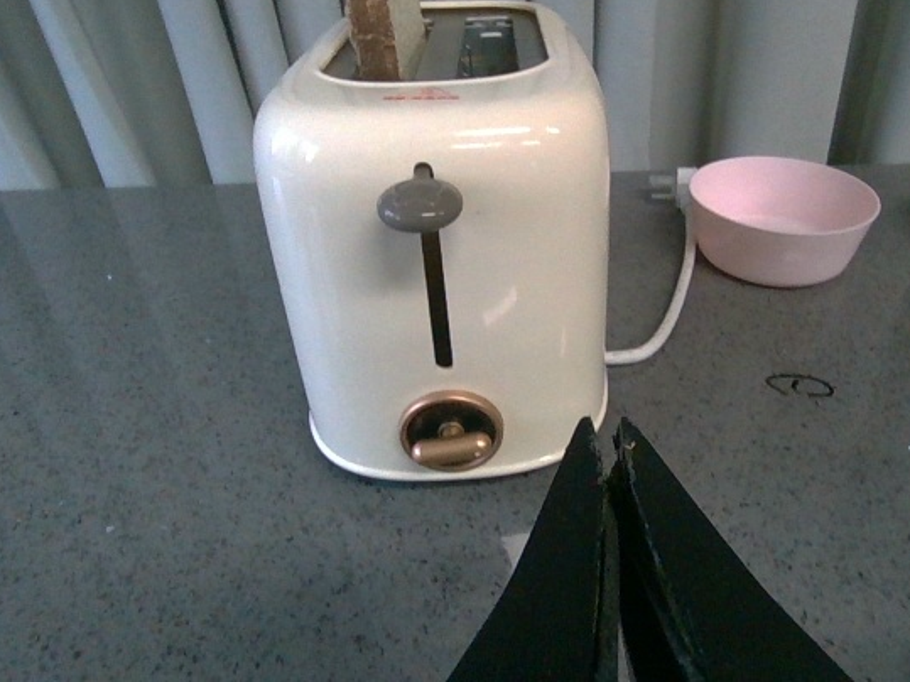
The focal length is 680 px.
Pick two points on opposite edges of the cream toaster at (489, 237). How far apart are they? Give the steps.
Actual span ≈ 11.6 cm
Edges: (272, 253), (607, 229)
Span in the image = √((607 − 272)² + (253 − 229)²) = 336 px
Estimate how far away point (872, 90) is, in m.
0.577
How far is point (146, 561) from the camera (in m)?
0.255
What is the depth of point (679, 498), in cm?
7.9
